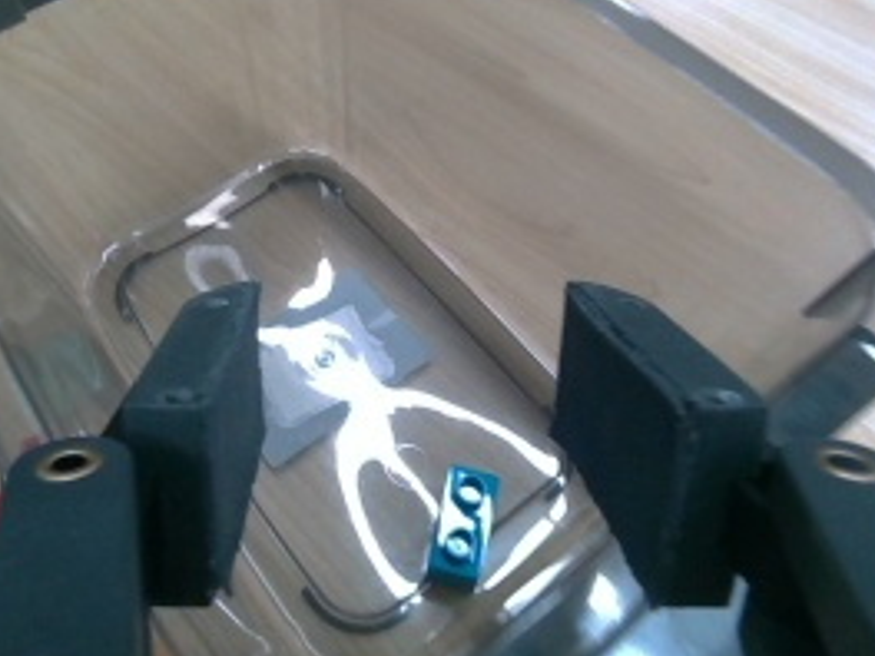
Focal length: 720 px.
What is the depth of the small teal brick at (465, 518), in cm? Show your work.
Actual size: about 3.6 cm
Endpoints: (450, 584), (477, 471)
Size in the image = sqrt((477 - 450)^2 + (584 - 471)^2) = 116 px
Distance = focal length * actual size / size in the image = 720 * 3.6 / 116 = 22.3 cm
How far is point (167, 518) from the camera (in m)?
0.076
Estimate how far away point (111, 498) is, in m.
0.064
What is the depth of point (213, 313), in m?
0.097
